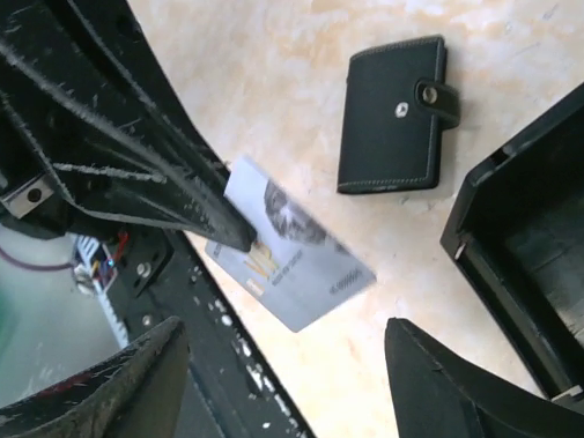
[request] If someone accidentally deleted half the image and the card holder located at <401, 109> vanished, which half went, right or left?
[reply] right
[request] Does the right half of the photo contain more or less of the card holder located at <401, 109> than the left half?
[reply] more
